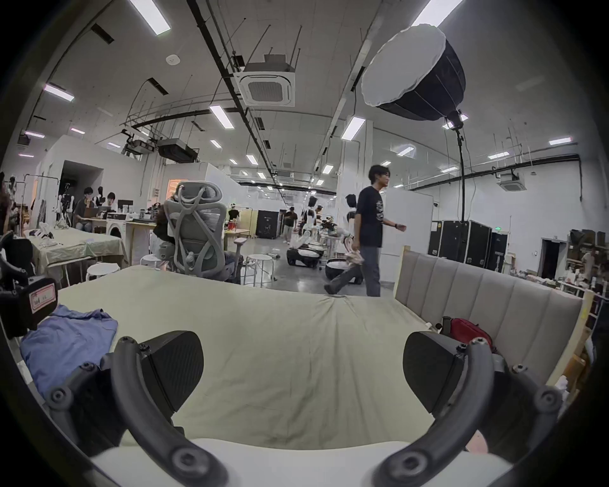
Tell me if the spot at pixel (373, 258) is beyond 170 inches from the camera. no
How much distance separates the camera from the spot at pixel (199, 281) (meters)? 1.02 meters
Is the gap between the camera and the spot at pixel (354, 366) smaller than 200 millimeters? no
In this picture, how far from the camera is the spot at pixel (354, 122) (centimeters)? 336 centimeters
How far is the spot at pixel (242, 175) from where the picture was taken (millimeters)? 7379 millimeters
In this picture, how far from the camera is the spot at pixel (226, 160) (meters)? 6.93 meters
